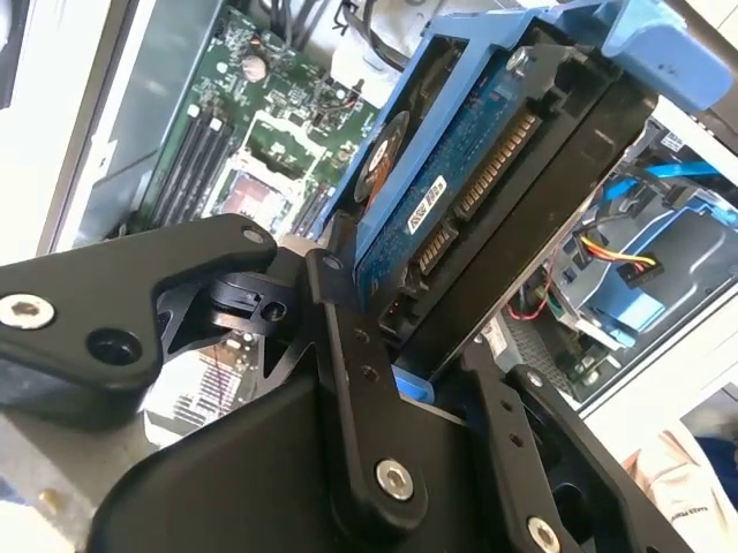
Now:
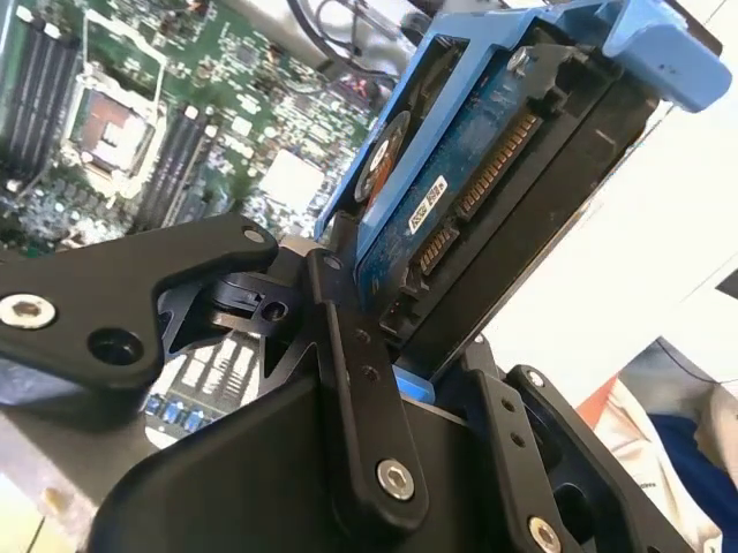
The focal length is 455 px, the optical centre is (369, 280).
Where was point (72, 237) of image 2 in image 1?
hidden
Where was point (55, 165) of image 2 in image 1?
hidden
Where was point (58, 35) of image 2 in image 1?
[220, 127]
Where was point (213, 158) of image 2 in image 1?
hidden
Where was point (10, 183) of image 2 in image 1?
hidden
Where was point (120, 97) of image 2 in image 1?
[264, 177]
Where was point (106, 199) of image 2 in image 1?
hidden
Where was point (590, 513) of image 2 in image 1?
on the gripper
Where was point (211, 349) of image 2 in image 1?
hidden
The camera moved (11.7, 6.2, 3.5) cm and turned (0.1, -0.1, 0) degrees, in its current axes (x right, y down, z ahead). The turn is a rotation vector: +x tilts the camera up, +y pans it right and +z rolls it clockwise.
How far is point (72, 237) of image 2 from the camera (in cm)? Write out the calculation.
In image 1: hidden, so can't triangulate
Depth by eye ≈ 45.4 cm
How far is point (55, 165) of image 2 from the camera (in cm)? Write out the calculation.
In image 1: hidden, so can't triangulate
Depth by eye ≈ 41.9 cm
